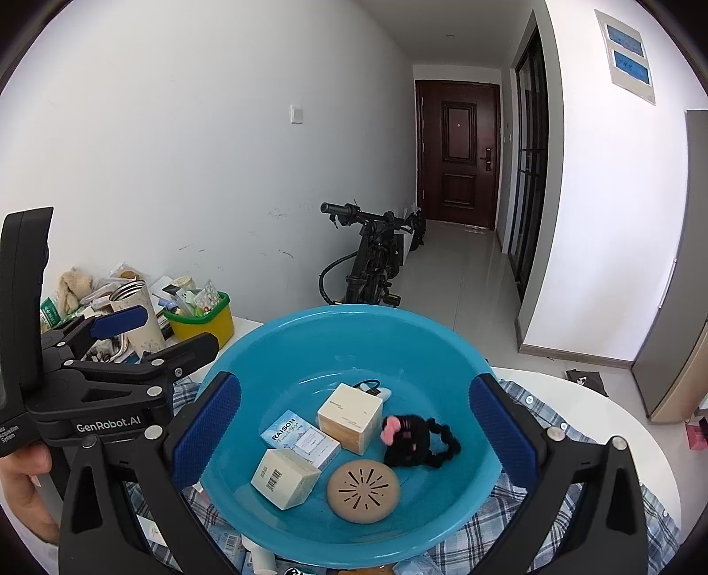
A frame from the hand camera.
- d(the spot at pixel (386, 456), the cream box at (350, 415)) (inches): 2.8
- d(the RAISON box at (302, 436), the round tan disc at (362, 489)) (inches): 3.9
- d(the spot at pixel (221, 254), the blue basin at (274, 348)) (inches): 26.7
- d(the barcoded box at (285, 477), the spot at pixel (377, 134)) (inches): 95.0
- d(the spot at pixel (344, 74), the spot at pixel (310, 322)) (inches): 68.9
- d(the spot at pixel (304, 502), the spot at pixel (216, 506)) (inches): 4.6
